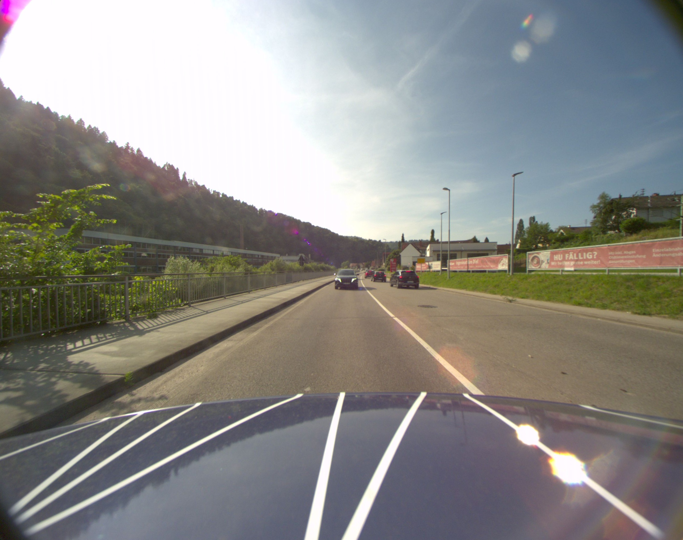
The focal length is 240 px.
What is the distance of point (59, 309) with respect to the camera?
5.23 metres

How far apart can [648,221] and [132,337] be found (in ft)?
246

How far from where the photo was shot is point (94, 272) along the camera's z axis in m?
6.37

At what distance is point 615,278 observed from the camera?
8.34 m

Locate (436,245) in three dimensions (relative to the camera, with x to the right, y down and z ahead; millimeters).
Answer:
(20222, -5896, 51959)

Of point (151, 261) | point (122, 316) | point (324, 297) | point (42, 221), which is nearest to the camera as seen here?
point (42, 221)

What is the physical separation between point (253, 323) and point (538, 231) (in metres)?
92.4

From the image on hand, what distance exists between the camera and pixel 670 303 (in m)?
6.44

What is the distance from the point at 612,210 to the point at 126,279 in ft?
260

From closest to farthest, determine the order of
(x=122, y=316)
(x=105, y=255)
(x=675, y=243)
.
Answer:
(x=122, y=316) < (x=105, y=255) < (x=675, y=243)

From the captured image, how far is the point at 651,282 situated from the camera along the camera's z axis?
287 inches

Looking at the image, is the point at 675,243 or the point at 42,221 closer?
the point at 42,221

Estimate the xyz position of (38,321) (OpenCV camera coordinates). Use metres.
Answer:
(-6.06, 0.97, 4.77)

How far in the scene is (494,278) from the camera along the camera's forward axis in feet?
45.1

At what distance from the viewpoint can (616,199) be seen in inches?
1980

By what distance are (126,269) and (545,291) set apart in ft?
47.7

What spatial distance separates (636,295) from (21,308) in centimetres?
1599

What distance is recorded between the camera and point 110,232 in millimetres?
52848

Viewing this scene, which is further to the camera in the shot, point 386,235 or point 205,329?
point 386,235

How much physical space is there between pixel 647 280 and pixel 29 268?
16023mm

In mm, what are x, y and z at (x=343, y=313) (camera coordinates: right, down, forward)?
(21, 1561, 9257)

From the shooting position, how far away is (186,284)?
8643 millimetres

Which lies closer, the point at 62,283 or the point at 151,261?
the point at 62,283
